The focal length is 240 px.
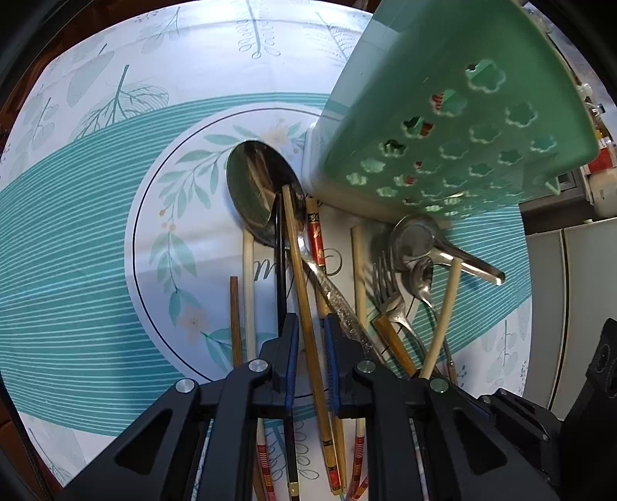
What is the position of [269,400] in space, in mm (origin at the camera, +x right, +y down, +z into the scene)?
(-12, 45, 67)

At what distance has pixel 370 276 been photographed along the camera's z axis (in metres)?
0.157

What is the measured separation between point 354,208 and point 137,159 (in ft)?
0.510

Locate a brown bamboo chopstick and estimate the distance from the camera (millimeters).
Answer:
(299, 262), 137 millimeters

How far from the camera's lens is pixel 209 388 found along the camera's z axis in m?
0.070

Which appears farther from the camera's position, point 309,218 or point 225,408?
point 309,218

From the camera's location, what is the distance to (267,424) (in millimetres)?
131

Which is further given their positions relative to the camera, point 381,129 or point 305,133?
point 305,133

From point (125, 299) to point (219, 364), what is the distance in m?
0.073

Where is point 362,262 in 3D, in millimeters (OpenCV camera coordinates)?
(36, 1, 153)

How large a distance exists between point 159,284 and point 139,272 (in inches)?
0.65

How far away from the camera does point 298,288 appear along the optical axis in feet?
0.451

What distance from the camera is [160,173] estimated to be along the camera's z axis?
0.419 feet

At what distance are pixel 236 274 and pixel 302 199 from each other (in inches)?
2.37

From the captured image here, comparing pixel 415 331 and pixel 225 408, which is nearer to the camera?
pixel 225 408

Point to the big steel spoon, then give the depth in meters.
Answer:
(258, 189), 0.126 meters

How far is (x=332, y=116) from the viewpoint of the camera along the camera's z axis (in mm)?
106

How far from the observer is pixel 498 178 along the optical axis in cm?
7.9

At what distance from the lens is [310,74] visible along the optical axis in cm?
16.3
